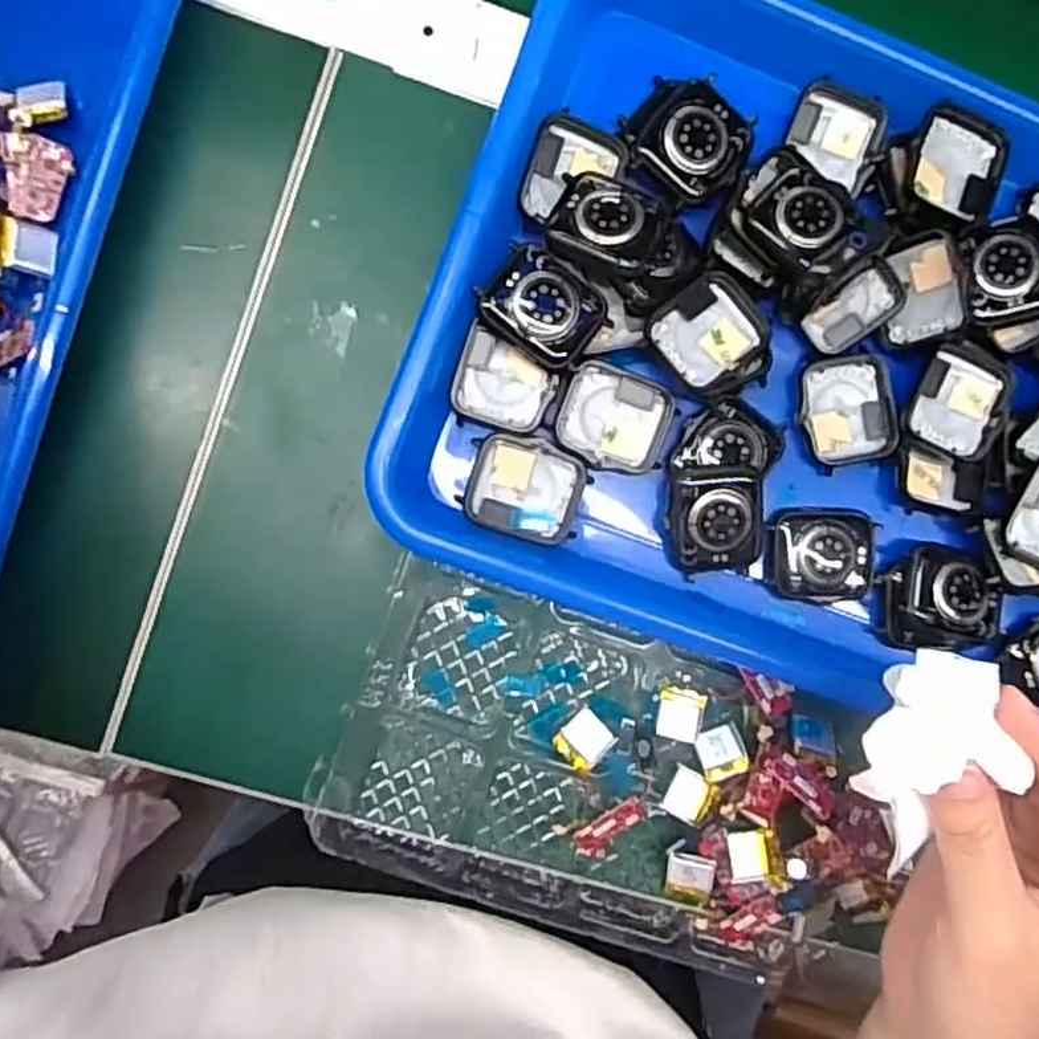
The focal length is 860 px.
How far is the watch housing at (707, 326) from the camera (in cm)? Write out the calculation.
Edges: (677, 293), (749, 382)
Physical size ~ 4.4 cm
Apparent size = sqrt((749 - 677)**2 + (382 - 293)**2) = 114 px
Distance from the camera = focal length * physical size / apparent size = 860 * 4.4 / 114 = 33.2 cm
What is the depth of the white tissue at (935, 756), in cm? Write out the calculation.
Edges: (994, 664), (888, 878)
Physical size ~ 7.1 cm
Apparent size = sqrt((994 - 888)**2 + (878 - 664)**2) = 239 px
Distance from the camera = focal length * physical size / apparent size = 860 * 7.1 / 239 = 25.5 cm
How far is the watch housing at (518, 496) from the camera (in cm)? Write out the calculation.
Edges: (472, 469), (579, 505)
Physical size ~ 4.3 cm
Apparent size = sqrt((579 - 472)**2 + (505 - 469)**2) = 113 px
Distance from the camera = focal length * physical size / apparent size = 860 * 4.3 / 113 = 32.7 cm
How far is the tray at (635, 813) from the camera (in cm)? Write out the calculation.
Edges: (353, 703), (899, 890)
Physical size ~ 23.1 cm
Apparent size = sqrt((899 - 353)**2 + (890 - 703)**2) = 577 px
Distance from the camera = focal length * physical size / apparent size = 860 * 23.1 / 577 = 34.4 cm
